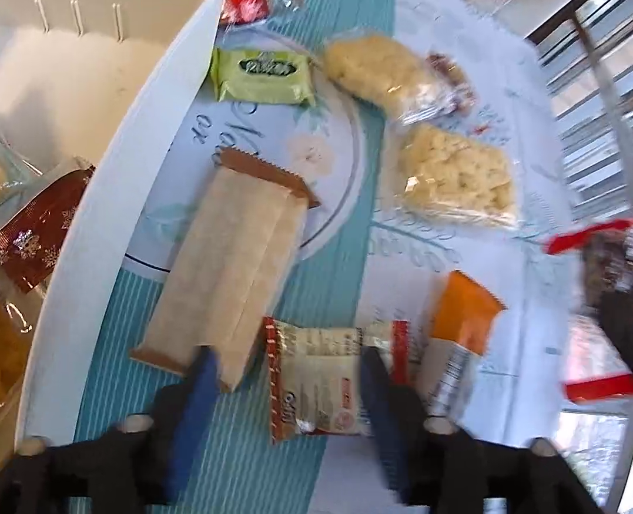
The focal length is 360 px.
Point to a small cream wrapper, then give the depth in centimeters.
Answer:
(321, 378), 18.0 centimeters

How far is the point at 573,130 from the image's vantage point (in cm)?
40.5

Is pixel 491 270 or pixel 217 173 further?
pixel 491 270

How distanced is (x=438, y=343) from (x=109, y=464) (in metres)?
0.195

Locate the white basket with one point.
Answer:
[98, 231]

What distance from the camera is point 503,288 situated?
0.250 metres

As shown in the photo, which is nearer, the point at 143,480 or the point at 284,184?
the point at 143,480

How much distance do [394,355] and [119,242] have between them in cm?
16.0

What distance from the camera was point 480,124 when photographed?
28.2 cm

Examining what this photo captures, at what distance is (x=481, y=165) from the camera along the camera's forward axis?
0.747ft

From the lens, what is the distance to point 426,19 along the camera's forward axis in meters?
0.301

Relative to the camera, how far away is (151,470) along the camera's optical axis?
0.199 feet

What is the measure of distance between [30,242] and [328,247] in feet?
0.543

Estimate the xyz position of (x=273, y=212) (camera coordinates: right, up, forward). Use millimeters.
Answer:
(-23, 24, 193)

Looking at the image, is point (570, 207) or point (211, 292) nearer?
point (211, 292)

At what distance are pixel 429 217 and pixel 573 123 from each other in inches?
15.23

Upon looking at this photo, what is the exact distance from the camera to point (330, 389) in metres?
0.180

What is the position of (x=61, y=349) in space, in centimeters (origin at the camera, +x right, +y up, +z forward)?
(-9.4, -3.5, 10.7)

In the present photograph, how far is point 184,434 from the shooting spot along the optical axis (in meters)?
0.074
